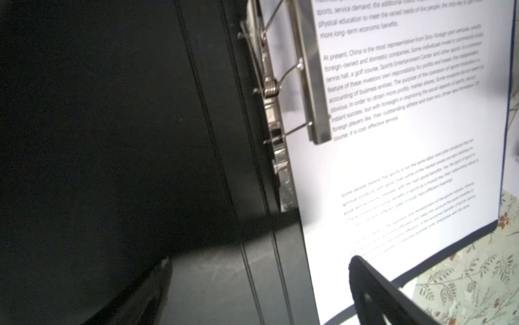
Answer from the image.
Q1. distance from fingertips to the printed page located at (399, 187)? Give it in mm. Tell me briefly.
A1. Approximately 120 mm.

